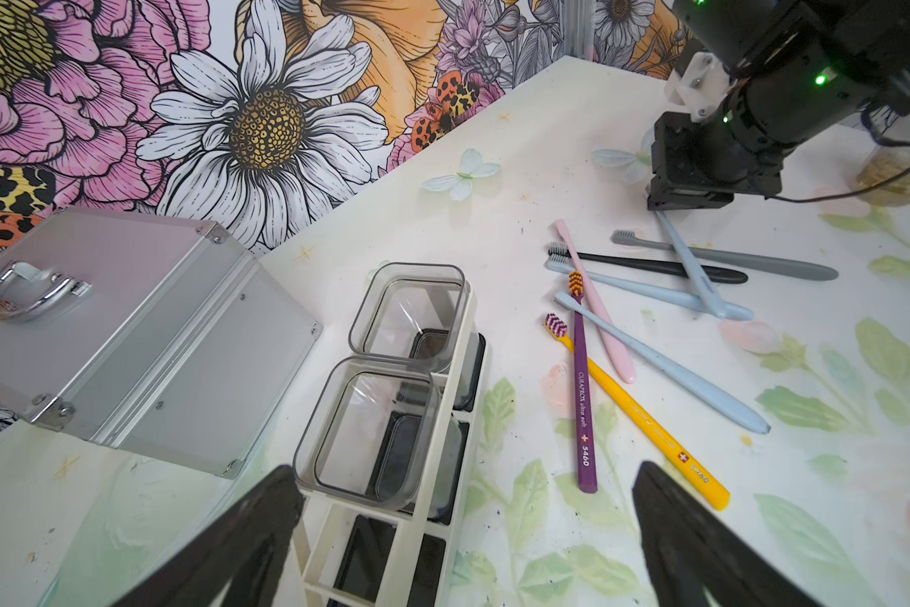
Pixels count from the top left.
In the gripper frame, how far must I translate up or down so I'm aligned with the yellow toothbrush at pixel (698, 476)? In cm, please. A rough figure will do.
13cm down.
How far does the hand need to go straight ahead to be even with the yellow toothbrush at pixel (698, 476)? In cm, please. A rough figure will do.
10cm.
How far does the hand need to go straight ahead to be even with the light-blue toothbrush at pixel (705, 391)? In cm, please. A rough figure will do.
15cm.
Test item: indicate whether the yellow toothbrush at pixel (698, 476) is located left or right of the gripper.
Right.
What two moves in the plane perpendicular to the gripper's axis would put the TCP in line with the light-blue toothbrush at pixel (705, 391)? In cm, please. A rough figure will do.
19cm right and 10cm down.
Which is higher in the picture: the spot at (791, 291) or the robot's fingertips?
The spot at (791, 291).
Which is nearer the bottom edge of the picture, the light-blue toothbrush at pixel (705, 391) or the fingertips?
The fingertips.
